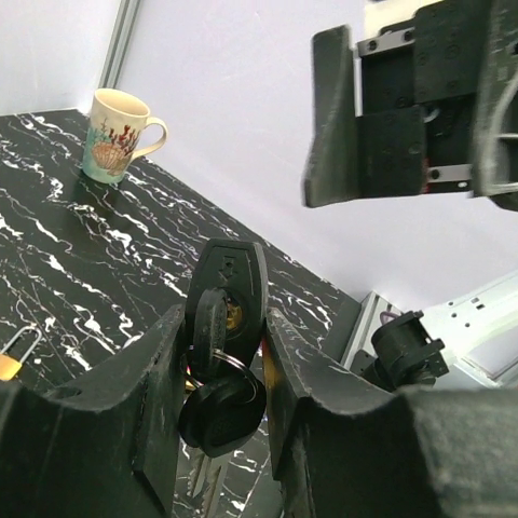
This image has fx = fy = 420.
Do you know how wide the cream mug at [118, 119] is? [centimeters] 13.2
